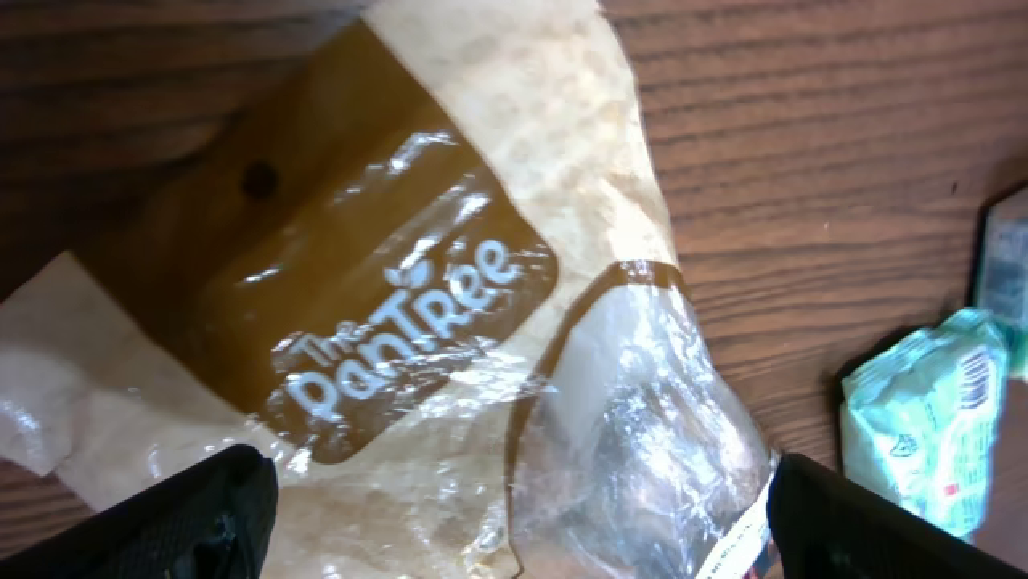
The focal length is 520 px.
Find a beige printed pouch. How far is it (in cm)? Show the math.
Position in the image: (383, 304)
Endpoints: (20, 289), (685, 289)
Span in pixels = 685 − 20 = 665 px
Physical span ≈ 15.2 cm
Distance from the camera = focal length × physical span / span in pixels = 520 × 15.2 / 665 = 11.9 cm
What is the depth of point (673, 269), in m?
0.147
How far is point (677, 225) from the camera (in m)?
0.148
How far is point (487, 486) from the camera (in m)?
0.147
